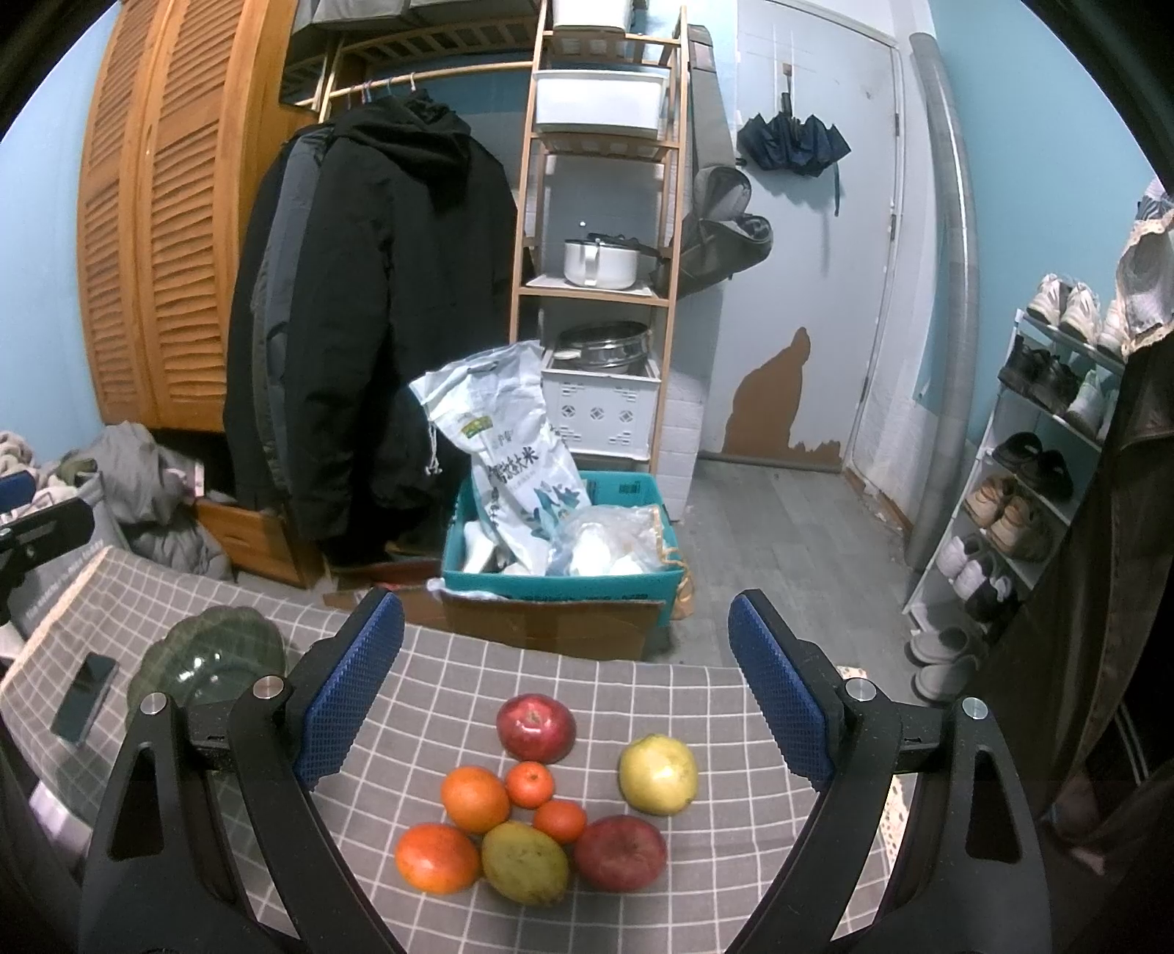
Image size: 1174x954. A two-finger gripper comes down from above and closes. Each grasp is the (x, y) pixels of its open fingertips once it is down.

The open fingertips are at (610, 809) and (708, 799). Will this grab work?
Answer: No

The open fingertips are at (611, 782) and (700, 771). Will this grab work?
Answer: Yes

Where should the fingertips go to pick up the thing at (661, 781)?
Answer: [[617, 751], [698, 801]]

